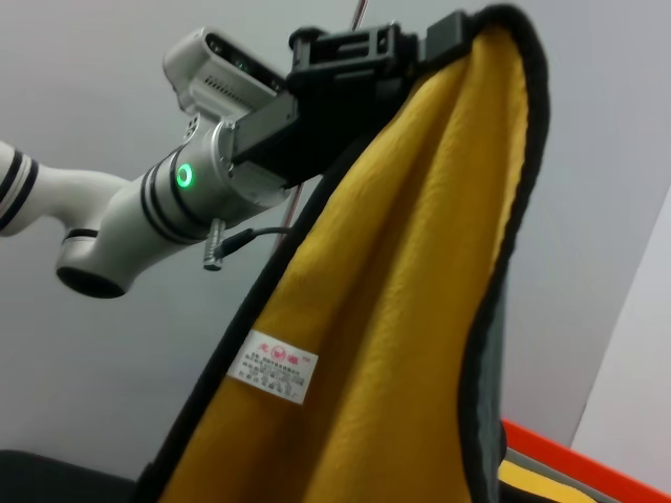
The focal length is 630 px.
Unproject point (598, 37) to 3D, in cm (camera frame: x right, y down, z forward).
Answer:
(27.6, -23.5, 69.3)

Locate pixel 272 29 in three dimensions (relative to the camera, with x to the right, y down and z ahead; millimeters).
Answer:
(-72, -230, 656)

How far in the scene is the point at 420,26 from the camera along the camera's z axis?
670 mm

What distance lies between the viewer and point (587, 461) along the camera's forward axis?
582 mm

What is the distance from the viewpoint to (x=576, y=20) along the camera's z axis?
0.687 m

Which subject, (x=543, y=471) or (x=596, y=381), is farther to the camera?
(x=596, y=381)

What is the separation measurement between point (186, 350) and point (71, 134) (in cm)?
24.9

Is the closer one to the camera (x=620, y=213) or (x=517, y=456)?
(x=517, y=456)

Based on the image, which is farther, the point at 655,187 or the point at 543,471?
the point at 655,187

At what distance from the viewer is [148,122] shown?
654 mm

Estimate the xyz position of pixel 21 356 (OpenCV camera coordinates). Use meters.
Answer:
(-0.322, 0.103, 0.643)

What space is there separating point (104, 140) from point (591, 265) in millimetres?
543

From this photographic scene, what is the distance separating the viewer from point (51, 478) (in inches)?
23.23

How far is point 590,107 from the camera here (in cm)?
70.2

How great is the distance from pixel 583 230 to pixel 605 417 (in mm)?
207

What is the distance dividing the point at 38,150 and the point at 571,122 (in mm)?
563

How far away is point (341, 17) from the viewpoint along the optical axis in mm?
661

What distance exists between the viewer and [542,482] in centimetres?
48.9

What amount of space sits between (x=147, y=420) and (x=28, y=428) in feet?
0.374

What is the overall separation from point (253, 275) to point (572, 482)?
364 mm

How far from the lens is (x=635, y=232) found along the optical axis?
0.722 meters
